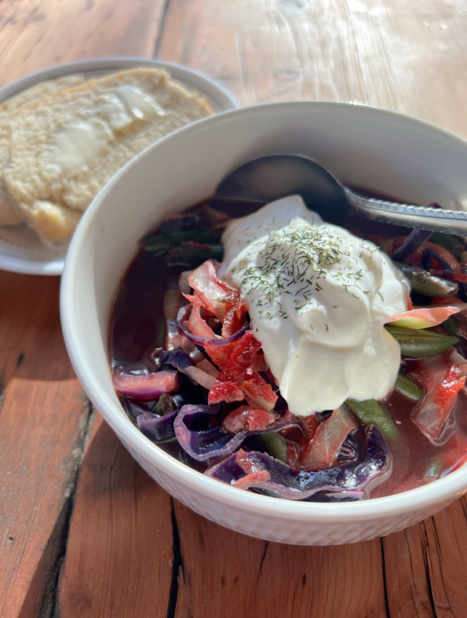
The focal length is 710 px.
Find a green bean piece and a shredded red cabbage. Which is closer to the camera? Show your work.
Green bean piece: pixel (175, 239), depth ~ 30.5 cm
Shredded red cabbage: pixel (301, 481), depth ~ 23.6 cm
Compare the depths: 23.6 < 30.5
Closer: shredded red cabbage
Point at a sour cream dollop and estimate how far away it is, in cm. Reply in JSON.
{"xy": [316, 305], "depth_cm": 25.3}
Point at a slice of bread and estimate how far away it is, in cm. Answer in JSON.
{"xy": [92, 137], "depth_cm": 35.5}
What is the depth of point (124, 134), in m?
0.363
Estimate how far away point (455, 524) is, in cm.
25.0
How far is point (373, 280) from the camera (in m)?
0.265
